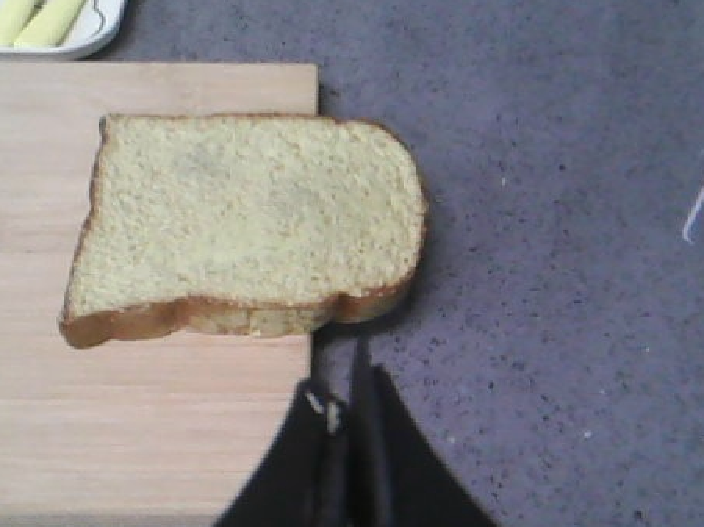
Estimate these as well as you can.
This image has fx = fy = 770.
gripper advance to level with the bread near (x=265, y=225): 19.8 cm
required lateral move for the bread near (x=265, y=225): left
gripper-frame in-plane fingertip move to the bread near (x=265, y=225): left by 3.2 cm; down by 4.1 cm
